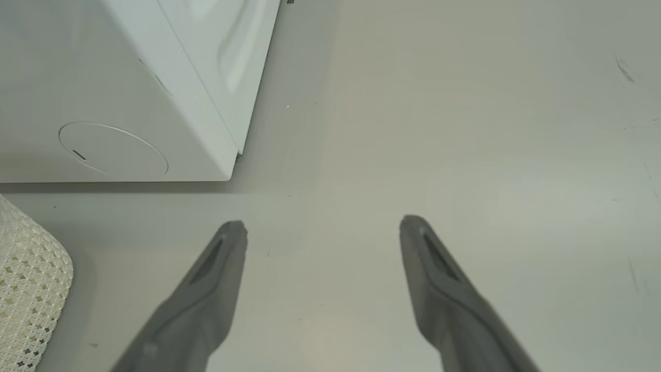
Question: hey which is further back, the washing machine at pixel [199, 15] or the spot at [258, 92]
Answer: The spot at [258, 92]

Question: Range to the spot at [569, 123] in m?
Answer: ~0.450 metres

Question: What is the distance between the camera and the spot at [622, 23] in m?
Answer: ~0.516 metres

Question: What is the distance between the camera and the spot at [256, 181] in m?
Answer: ~0.468 metres

Question: From the camera, how far is the spot at [224, 9] in m?
Answer: ~0.410 metres

Question: What's the distance to the spot at [636, 152] from the camera position in m?
Answer: ~0.418 metres

